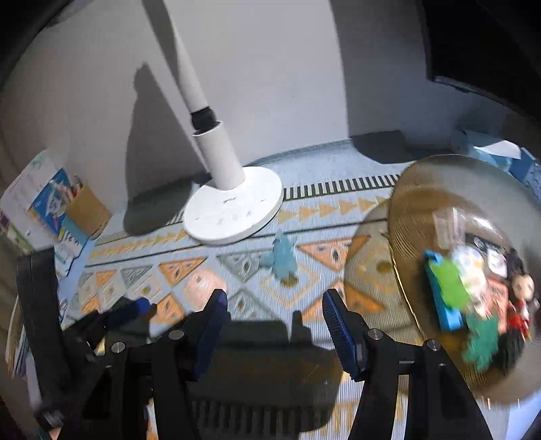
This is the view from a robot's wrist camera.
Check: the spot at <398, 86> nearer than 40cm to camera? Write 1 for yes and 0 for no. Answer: 1
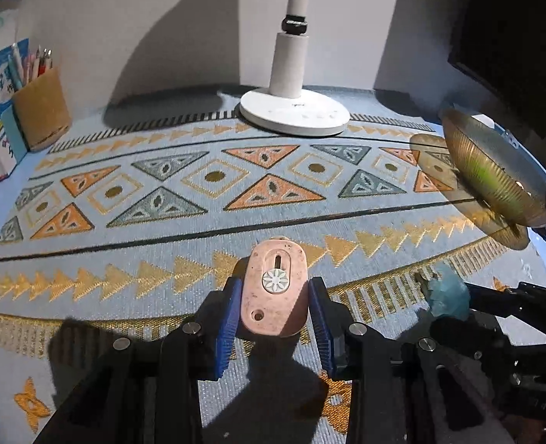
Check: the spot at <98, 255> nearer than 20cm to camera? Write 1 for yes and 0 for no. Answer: 1
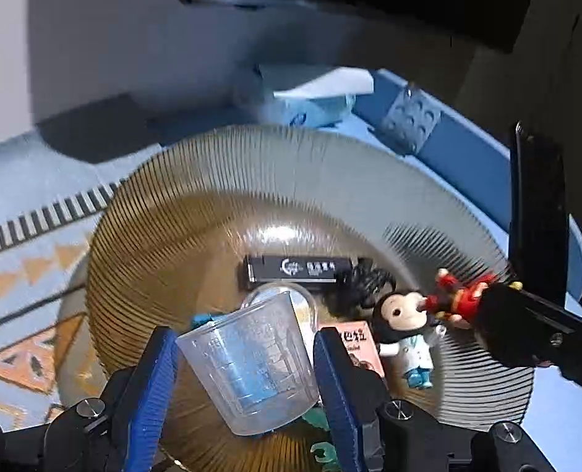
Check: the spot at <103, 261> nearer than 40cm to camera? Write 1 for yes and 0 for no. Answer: 1
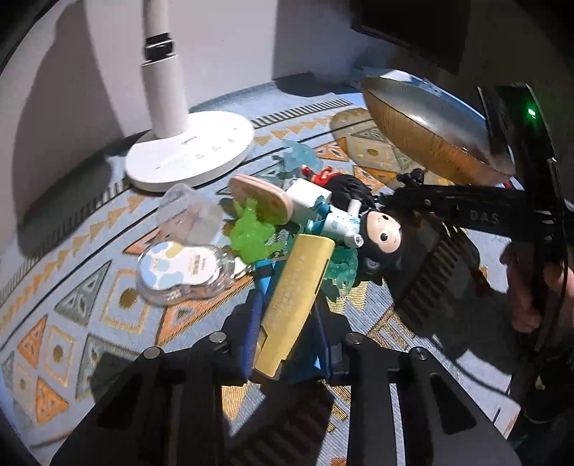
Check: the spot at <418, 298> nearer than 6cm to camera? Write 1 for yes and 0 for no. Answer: 0
